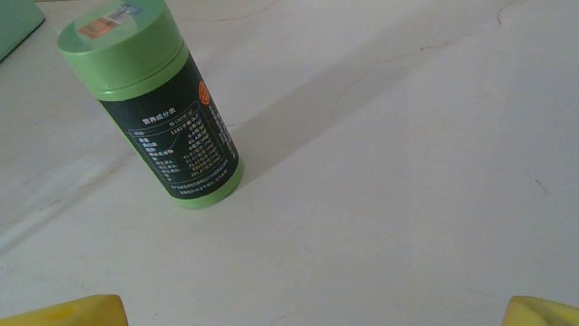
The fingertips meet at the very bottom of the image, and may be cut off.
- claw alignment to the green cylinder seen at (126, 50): left by 7.6 centimetres, up by 5.0 centimetres
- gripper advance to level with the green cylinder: 9.0 centimetres
